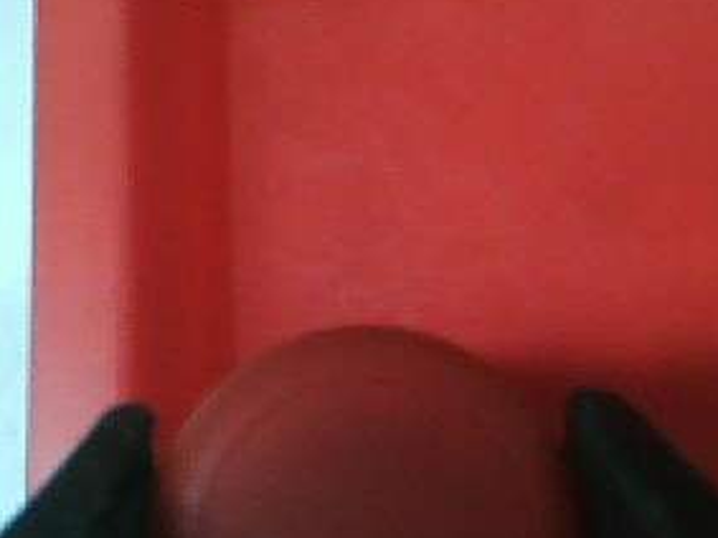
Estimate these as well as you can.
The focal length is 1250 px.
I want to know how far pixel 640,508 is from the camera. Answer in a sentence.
The camera is 93 mm from pixel 640,508.

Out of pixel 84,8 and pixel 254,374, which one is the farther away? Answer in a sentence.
It's pixel 84,8.

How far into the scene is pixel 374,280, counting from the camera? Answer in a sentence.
It's 198 mm away.

